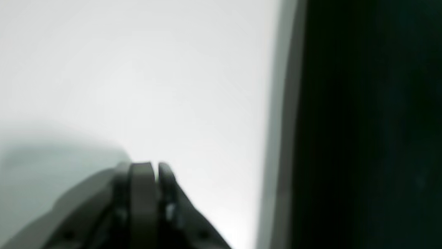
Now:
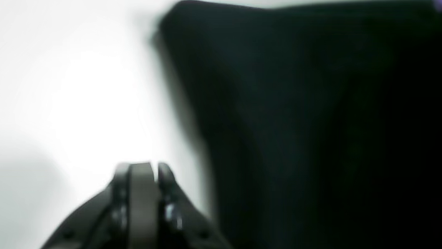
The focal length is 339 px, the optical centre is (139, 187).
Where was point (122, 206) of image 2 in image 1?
on the gripper
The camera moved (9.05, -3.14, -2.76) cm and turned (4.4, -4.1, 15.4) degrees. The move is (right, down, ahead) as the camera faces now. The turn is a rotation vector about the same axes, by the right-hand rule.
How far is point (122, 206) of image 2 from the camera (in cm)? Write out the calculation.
Same point in image 1: it moves with the camera, so can't triangulate
Depth by eye ≈ 9.4 cm
